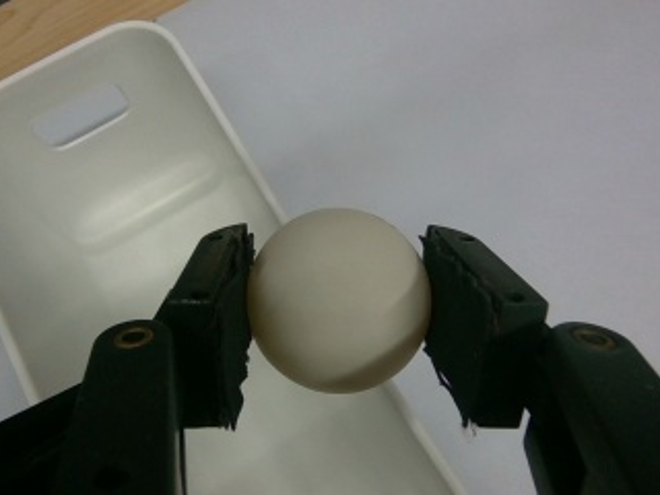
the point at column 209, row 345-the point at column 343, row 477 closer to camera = the point at column 209, row 345
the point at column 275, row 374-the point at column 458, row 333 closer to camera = the point at column 458, row 333
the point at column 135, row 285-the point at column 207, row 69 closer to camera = the point at column 135, row 285
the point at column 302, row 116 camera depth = 259 millimetres
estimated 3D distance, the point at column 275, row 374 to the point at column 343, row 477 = 56 millimetres
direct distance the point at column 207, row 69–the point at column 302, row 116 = 68 millimetres
